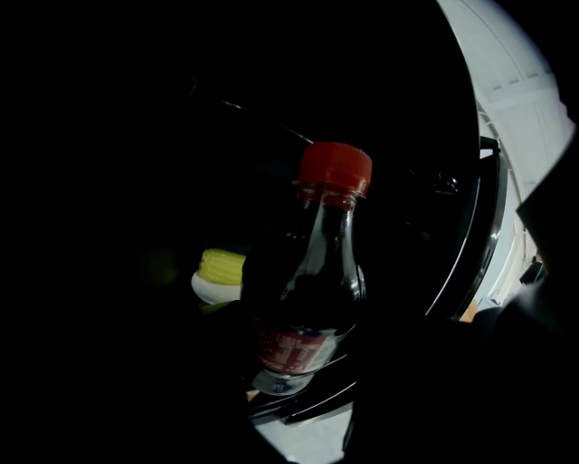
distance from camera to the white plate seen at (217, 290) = 17 centimeters
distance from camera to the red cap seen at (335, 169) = 7 centimeters
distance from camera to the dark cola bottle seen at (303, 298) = 7 centimeters
